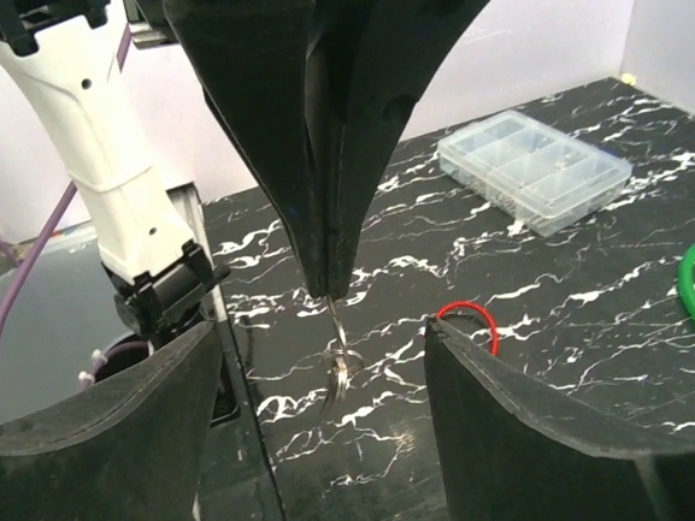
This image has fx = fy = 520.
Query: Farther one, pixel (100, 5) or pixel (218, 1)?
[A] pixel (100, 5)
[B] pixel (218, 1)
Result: A
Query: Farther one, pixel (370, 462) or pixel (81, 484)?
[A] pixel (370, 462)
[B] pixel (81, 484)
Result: A
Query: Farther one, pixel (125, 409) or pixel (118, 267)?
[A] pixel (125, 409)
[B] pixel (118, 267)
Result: B
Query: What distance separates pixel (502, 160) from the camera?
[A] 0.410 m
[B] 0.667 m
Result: B
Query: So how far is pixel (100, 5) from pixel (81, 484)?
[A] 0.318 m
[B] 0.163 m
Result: A
